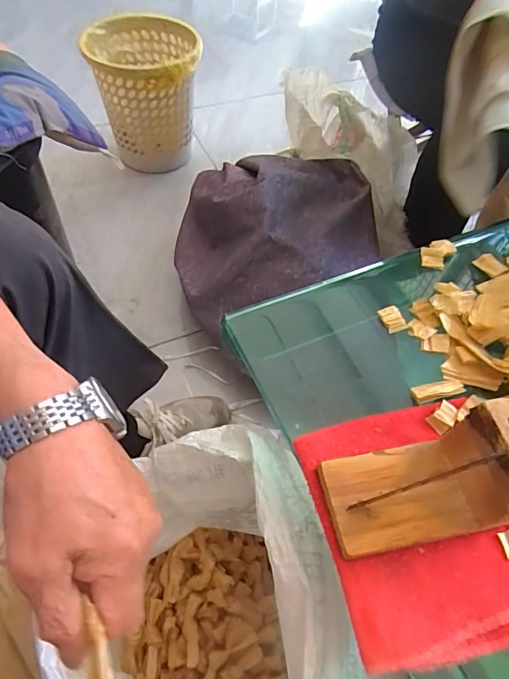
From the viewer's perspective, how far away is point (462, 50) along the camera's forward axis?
56.2 cm

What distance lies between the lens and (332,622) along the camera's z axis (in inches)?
12.20

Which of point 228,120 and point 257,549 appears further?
point 228,120

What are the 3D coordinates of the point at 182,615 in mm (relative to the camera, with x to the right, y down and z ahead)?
(-84, 323, 507)

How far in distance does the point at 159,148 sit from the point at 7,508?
3.398ft

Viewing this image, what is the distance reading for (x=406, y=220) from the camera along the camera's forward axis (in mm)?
919

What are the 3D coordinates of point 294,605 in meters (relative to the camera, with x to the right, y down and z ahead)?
(0.029, 0.191, 0.313)

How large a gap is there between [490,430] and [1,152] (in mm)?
575

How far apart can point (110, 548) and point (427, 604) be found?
0.628ft

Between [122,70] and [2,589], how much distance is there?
94.2 centimetres

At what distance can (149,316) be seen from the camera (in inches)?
36.07

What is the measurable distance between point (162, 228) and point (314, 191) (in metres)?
0.413

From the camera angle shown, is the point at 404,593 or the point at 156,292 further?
the point at 156,292

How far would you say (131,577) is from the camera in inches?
8.83

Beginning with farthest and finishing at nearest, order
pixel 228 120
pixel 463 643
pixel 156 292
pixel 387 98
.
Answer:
pixel 228 120
pixel 387 98
pixel 156 292
pixel 463 643

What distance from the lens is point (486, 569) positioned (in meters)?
0.276

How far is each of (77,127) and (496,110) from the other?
551 mm

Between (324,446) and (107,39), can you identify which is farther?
(107,39)

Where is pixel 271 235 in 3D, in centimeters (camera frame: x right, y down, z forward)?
(2.7, -16.9, 72.3)

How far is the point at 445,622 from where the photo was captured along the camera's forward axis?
0.847ft

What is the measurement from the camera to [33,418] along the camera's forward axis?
0.222 meters

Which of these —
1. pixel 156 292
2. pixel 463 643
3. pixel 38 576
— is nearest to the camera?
pixel 38 576

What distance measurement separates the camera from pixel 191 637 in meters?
0.492
